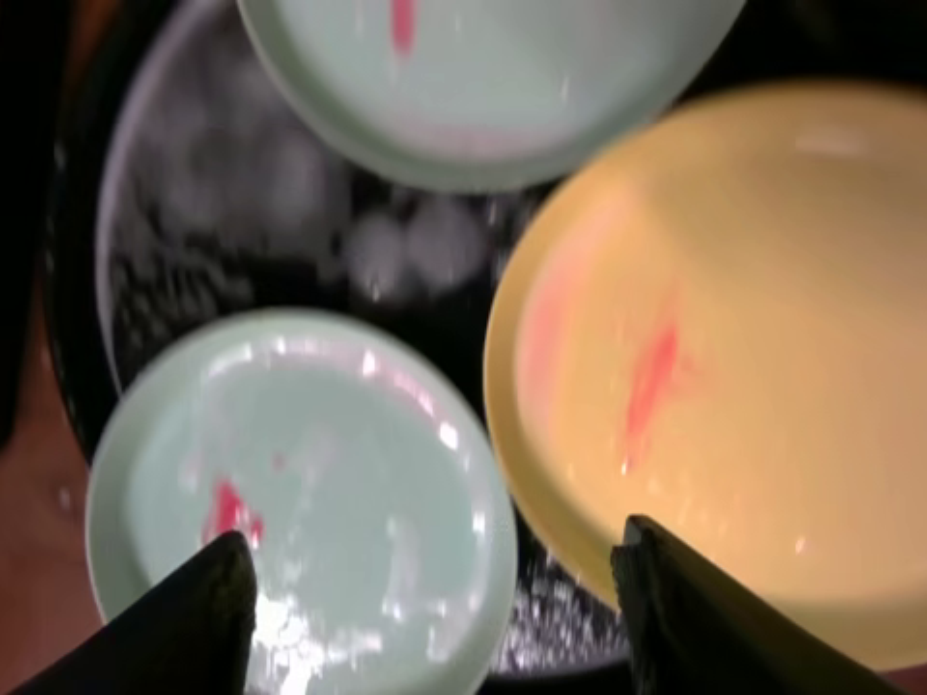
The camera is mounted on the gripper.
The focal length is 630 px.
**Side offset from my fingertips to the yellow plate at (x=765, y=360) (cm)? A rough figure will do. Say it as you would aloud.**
Twelve centimetres to the right

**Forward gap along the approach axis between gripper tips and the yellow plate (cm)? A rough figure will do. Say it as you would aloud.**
Thirteen centimetres

